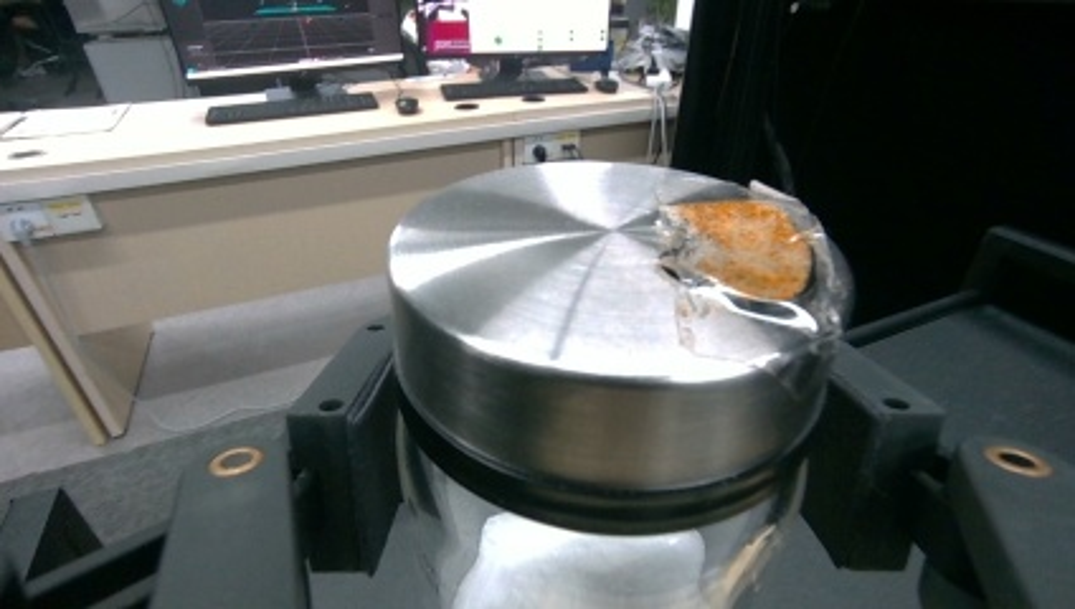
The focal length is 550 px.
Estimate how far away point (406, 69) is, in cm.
186.2
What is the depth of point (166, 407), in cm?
165.7
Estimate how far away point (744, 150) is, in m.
1.13
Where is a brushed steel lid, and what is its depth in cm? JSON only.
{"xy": [609, 379], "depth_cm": 5.4}
